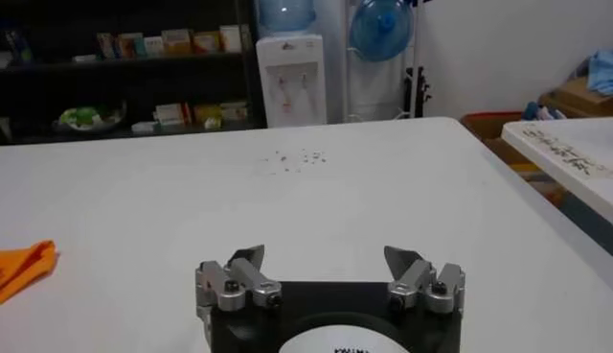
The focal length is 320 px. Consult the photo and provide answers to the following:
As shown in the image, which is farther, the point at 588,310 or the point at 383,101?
the point at 383,101

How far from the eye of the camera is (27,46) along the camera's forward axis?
1.597 m

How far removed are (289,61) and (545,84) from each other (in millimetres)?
1480

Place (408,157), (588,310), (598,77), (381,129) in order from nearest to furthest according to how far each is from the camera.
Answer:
(588,310) → (408,157) → (381,129) → (598,77)

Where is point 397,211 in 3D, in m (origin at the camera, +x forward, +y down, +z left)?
(0.385, 0.038, -0.106)

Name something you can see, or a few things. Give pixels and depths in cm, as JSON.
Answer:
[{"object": "shirt", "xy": [21, 267], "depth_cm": 33.5}]

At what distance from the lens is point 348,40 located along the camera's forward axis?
1.428 metres

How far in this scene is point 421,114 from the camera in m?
1.756

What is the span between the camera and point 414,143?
0.547 m

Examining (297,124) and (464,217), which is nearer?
(464,217)

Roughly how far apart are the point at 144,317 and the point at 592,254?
41.8cm

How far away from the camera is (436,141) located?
1.795 ft

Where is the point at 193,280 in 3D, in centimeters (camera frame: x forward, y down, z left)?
(31.4, 10.0, 11.6)

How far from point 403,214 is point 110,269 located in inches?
13.08

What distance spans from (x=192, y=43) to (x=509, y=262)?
1.740 meters

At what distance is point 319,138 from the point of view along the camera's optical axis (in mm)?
600

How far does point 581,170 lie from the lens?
1.149 feet

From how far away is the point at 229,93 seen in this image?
182.7 cm
